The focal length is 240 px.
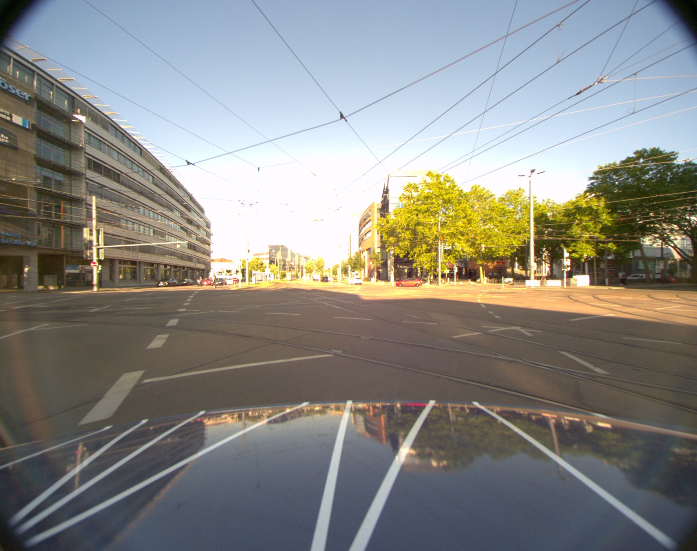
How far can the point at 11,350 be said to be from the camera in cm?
565

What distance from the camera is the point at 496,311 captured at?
1137 cm

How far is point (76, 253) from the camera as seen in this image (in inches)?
1223

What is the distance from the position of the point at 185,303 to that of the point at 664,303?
28.8 m

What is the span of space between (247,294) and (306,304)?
34.6ft

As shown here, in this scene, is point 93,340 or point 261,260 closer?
point 93,340

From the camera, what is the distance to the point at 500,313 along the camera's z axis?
419 inches

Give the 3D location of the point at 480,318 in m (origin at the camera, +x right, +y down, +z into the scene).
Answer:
(5.15, 1.59, 9.62)

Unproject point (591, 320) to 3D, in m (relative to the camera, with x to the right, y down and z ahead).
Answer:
(8.89, 1.53, 9.02)

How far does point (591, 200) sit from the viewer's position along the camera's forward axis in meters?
32.9

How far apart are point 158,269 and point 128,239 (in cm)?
1133

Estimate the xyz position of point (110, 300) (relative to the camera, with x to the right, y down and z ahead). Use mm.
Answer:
(-17256, 1574, 17647)

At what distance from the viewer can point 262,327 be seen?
8057 mm

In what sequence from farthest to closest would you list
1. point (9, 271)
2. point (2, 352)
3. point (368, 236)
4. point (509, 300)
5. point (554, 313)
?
point (368, 236) → point (9, 271) → point (509, 300) → point (554, 313) → point (2, 352)

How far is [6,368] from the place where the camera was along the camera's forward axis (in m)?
4.52

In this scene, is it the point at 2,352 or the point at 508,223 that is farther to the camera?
the point at 508,223

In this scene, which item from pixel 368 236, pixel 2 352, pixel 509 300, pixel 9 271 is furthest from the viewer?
pixel 368 236

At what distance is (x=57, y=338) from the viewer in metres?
6.80

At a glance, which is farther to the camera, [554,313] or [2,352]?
[554,313]

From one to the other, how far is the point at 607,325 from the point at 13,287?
53.1 m

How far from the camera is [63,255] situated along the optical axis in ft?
101

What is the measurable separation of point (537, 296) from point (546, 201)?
51.5m

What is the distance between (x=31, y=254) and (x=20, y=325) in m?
29.3
